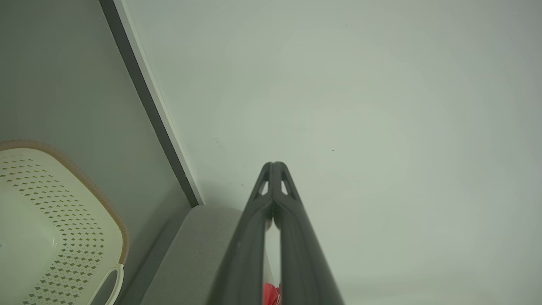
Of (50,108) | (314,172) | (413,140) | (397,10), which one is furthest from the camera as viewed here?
(314,172)

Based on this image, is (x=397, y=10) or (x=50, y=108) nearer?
(x=50, y=108)

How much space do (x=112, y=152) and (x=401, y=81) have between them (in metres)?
0.816

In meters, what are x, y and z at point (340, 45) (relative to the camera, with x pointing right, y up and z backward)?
(0.176, 0.298, -0.521)

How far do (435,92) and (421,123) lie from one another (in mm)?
84

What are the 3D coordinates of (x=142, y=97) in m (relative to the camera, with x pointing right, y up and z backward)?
(-0.394, 0.193, -0.610)

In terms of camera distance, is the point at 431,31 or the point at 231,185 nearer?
the point at 431,31

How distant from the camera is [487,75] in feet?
1.611

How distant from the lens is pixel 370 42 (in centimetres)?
51.4

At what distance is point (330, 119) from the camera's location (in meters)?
0.627

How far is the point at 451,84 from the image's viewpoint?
0.516 m

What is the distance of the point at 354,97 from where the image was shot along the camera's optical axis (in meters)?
0.589

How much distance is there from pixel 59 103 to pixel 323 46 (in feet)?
2.056

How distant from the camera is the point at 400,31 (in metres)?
0.496

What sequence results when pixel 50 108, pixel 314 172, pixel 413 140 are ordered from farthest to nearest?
pixel 314 172
pixel 413 140
pixel 50 108

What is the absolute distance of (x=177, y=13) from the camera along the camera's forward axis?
49.0 centimetres

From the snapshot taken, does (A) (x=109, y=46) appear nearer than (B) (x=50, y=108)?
No

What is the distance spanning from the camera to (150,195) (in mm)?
684

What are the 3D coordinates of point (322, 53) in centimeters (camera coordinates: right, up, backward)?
(13.2, 28.3, -53.1)

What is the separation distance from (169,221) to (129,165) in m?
0.269

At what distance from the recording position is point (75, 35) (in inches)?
17.61

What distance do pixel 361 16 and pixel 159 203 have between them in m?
0.836

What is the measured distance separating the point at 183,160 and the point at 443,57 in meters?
0.830
